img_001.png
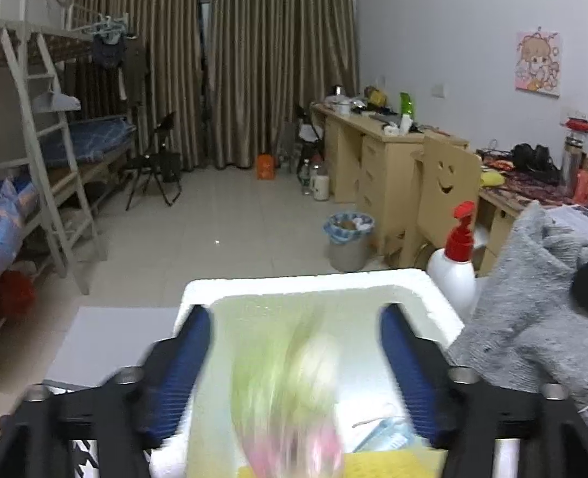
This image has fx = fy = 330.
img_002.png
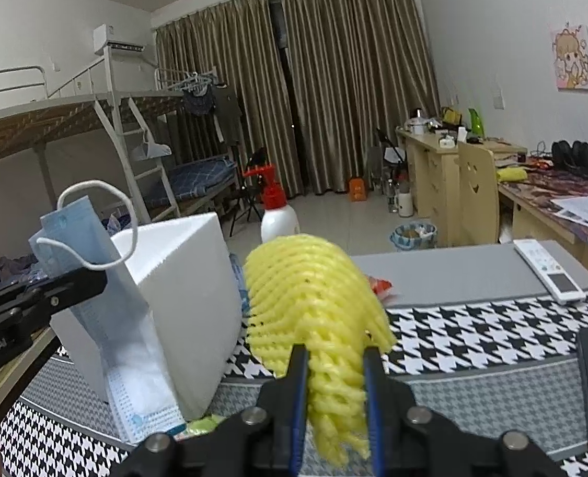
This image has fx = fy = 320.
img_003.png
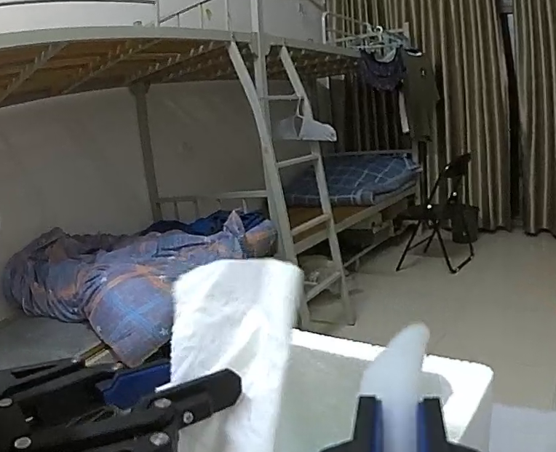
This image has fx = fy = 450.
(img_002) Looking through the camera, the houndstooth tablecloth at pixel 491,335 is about 30 centimeters away.
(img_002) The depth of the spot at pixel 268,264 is 15 centimeters.
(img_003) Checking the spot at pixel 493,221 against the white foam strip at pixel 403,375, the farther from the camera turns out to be the spot at pixel 493,221.
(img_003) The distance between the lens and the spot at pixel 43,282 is 178 centimeters.
